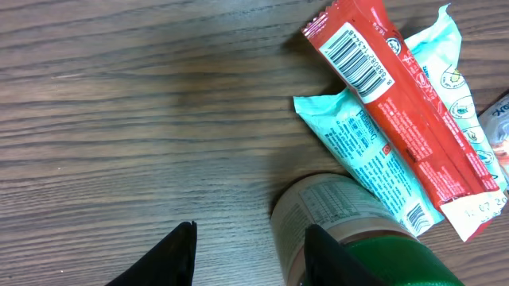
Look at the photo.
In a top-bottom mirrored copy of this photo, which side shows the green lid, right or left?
right
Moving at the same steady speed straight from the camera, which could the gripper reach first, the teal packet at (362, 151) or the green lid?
the green lid
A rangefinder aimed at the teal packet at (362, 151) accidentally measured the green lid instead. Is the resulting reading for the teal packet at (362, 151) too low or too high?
too low
